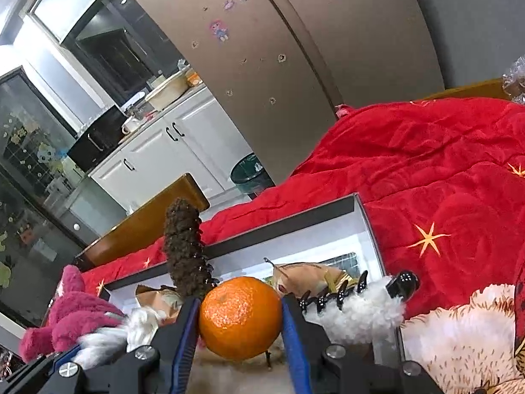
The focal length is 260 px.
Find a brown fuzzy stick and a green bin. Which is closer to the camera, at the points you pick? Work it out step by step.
Brown fuzzy stick: at (183, 248), depth ≈ 21.4 cm
Green bin: at (245, 169), depth ≈ 149.1 cm
Compare the depths: 21.4 < 149.1
Answer: brown fuzzy stick
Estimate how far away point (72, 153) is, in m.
1.672
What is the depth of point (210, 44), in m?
0.752
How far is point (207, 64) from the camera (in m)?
0.817
